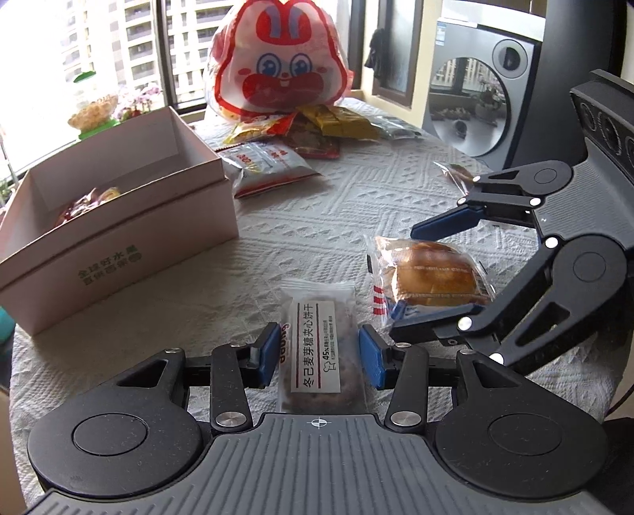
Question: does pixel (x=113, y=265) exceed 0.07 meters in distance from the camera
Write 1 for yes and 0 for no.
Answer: 1

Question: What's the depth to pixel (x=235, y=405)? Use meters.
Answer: It's roughly 0.065 meters from the lens.

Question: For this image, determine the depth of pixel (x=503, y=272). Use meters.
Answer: Somewhere near 0.202 meters.

